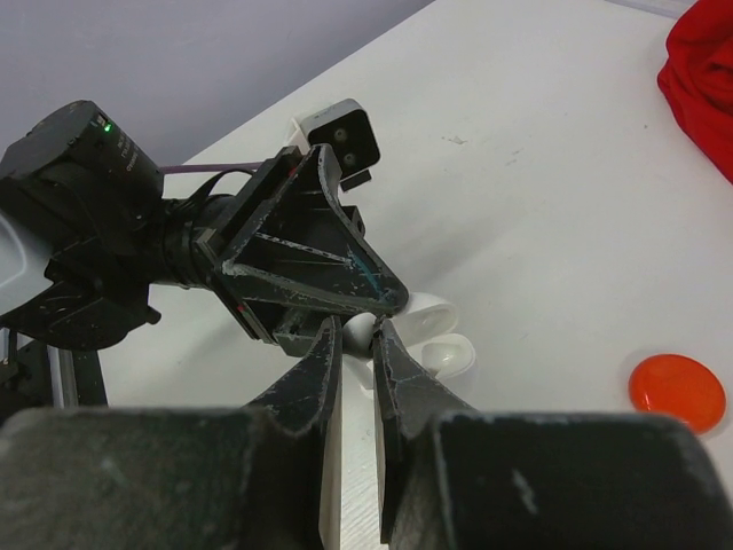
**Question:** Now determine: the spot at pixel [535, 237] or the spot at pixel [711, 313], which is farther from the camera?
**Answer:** the spot at pixel [535, 237]

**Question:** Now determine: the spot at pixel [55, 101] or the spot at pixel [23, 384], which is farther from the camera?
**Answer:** the spot at pixel [55, 101]

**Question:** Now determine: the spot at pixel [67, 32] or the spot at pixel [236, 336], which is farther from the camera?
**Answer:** the spot at pixel [67, 32]

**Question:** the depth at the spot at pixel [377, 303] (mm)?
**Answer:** approx. 177 millimeters

